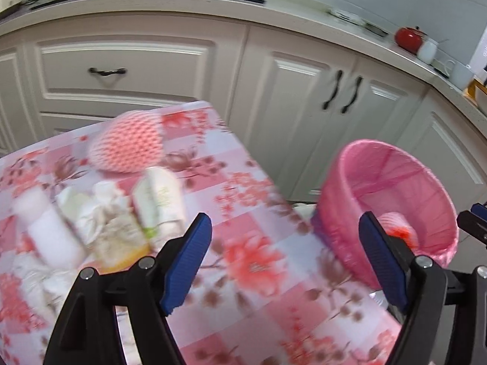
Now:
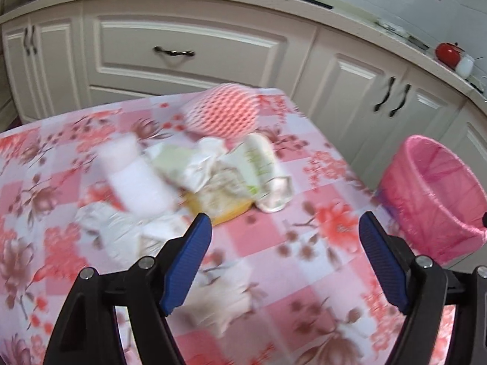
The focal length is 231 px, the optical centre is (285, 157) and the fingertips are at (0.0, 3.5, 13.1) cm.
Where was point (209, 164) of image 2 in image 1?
[101, 212]
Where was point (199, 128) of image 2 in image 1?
[103, 165]
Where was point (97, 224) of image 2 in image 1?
[21, 275]
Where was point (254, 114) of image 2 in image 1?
[156, 142]
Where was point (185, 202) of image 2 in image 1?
[91, 248]
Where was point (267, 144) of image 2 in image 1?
[169, 176]
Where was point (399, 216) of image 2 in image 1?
[334, 244]
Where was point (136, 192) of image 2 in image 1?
[49, 243]
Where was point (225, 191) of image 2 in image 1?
[120, 238]
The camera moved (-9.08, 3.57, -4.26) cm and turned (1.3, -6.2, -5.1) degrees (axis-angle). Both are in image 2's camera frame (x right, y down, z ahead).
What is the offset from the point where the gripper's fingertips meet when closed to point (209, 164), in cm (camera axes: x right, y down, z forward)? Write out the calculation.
In image 1: (101, 212)
Lens distortion: too large to triangulate
Depth ≈ 23.4 cm
Right of the camera ≈ -8.0 cm
Down from the camera ≈ 0.8 cm
Offset = (right, down, depth) − fingertips = (-8.0, 0.8, 23.4) − (0.0, 3.5, 13.1) = (-8.0, -2.7, 10.3) cm
Between the fingers? no
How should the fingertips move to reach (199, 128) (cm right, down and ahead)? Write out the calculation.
In image 1: (103, 165)
Lens distortion: too large to triangulate
Depth ≈ 29.4 cm
Right of the camera ≈ -11.5 cm
Down from the camera ≈ -3.9 cm
Offset = (right, down, depth) − fingertips = (-11.5, -3.9, 29.4) − (0.0, 3.5, 13.1) = (-11.5, -7.4, 16.3) cm
Between the fingers? no
